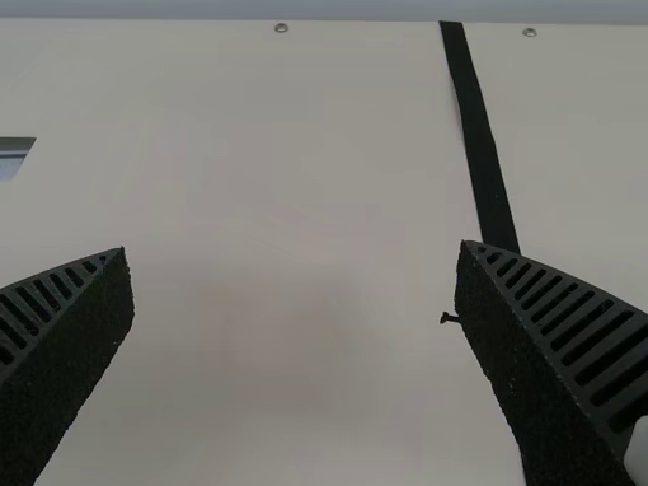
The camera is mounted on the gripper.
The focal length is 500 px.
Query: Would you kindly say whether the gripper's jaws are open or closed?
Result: The gripper's jaws are open.
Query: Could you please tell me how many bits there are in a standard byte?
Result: Eight bits
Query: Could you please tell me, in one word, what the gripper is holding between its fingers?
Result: Nothing
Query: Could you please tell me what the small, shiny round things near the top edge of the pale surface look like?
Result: Metal eyelets or grommets
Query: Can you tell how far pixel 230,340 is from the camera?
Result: In camera coordinates, pixel 230,340 has a depth of 0.298 meters.
